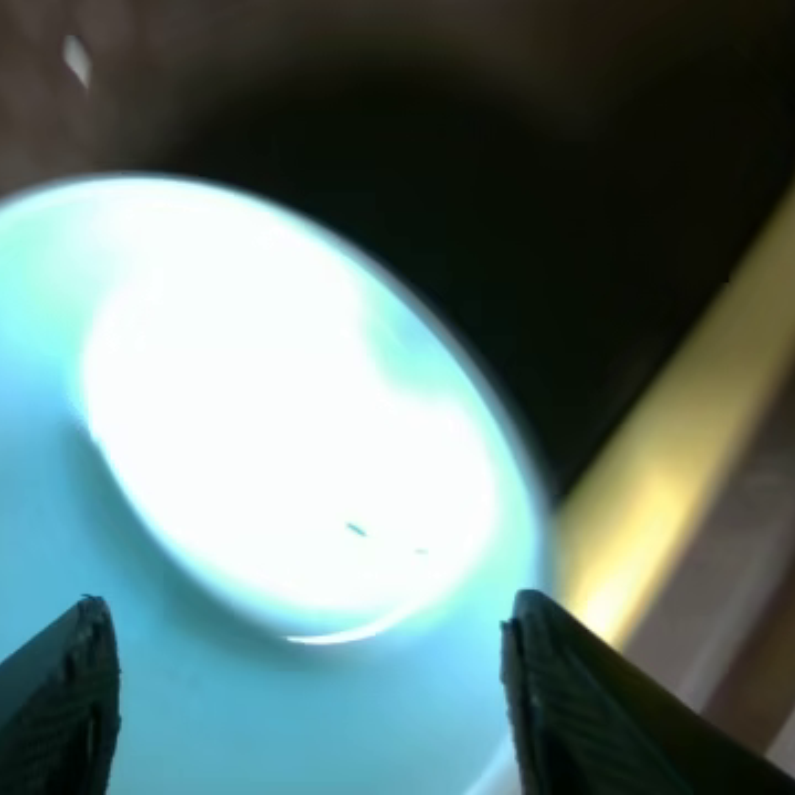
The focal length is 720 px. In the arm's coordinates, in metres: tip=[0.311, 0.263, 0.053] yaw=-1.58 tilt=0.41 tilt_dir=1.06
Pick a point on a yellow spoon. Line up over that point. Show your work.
Yellow spoon: at (703, 442)
Going straight down, the gripper lands at: (396, 507)
Gap right in the picture ≈ 0.053 m
Gap up in the picture ≈ 0.020 m
Picture right, in the arm's axes = (cos(yaw), sin(yaw)) = (cos(-1.58), sin(-1.58)) = (-0.009, -1.000)
Picture up, in the arm's axes = (-sin(yaw), cos(yaw)) = (1.000, -0.009)
Move = gap right · picture right + gap up · picture up = 0.053 · (-0.009, -1.000) + 0.020 · (1.000, -0.009) = (0.020, -0.053) m
Target = tip + move = (0.311, 0.263) + (0.020, -0.053) = (0.331, 0.210) m
Distance to move = √(0.020² + (-0.053)²) = 0.057 m
Lined up to begin with (within 0.02 m)? 0.057 ≥ 0.02, so no
